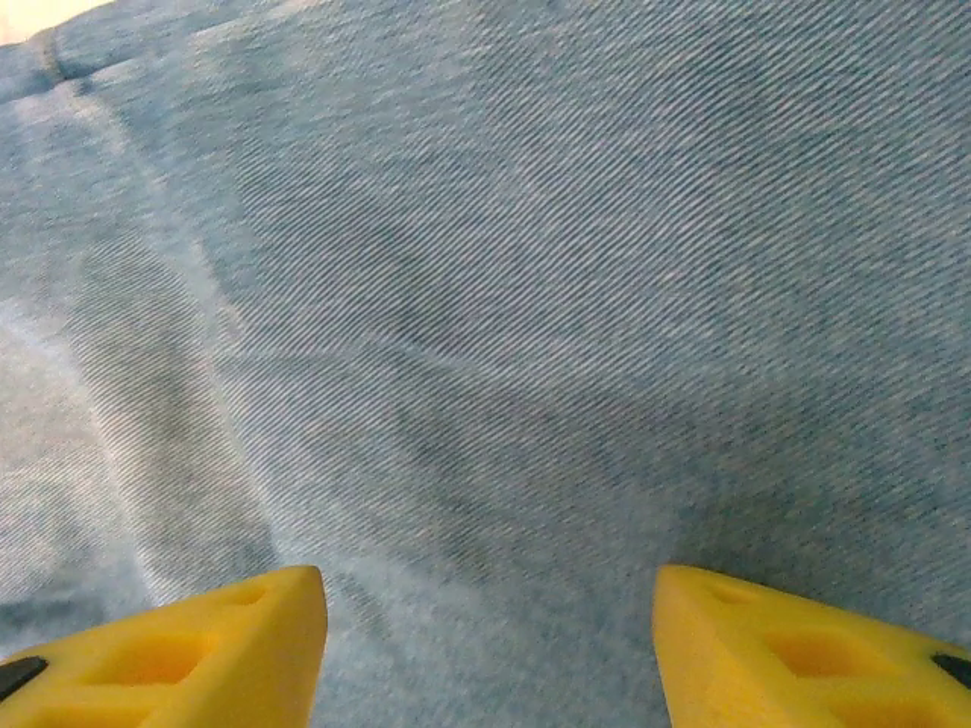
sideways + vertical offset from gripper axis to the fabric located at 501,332 Shift 2 millimetres to the right and 29 millimetres up.
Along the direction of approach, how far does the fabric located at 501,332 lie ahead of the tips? About 37 millimetres, forward only.
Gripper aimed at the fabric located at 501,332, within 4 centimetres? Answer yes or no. yes
